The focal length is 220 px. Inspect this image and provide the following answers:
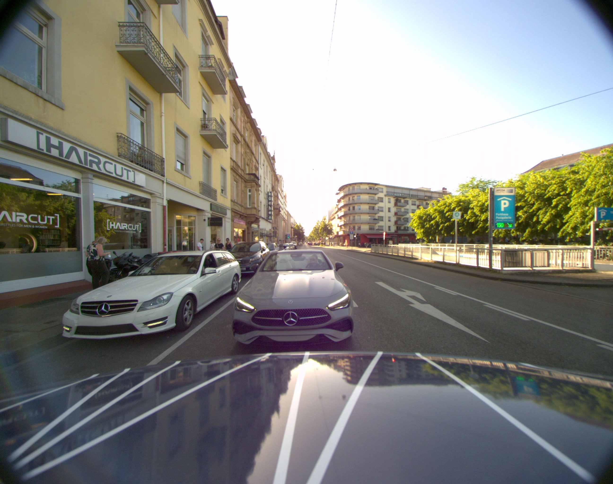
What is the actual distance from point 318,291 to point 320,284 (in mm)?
304

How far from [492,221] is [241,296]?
12.1 m

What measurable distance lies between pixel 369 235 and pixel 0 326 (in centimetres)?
6006

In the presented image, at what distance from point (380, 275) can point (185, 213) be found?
12165mm

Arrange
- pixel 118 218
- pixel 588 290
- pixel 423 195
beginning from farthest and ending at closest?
pixel 423 195 → pixel 118 218 → pixel 588 290

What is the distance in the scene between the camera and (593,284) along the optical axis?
296 inches

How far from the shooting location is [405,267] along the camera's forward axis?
13.7 meters

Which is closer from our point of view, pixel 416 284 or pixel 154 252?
pixel 416 284

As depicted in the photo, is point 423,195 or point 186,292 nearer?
point 186,292

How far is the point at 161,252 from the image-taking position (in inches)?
393

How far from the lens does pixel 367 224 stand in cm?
6132

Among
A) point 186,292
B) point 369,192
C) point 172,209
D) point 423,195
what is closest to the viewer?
point 186,292

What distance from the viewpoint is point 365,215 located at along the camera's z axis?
61092mm

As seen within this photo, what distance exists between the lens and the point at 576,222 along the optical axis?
49.6 feet

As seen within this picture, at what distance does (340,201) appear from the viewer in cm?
7420

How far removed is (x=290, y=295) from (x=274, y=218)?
42.9 meters

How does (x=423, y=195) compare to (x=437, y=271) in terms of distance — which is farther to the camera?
(x=423, y=195)

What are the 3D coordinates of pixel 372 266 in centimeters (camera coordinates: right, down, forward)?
(423, 143, 1412)

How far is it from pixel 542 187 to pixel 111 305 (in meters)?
27.9

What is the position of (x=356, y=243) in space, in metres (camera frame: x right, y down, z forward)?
(12.95, -0.14, 57.17)

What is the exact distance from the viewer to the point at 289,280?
13.4 feet

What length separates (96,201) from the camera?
7.16 meters

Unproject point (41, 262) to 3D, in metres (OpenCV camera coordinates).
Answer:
(-6.98, 0.48, 5.65)
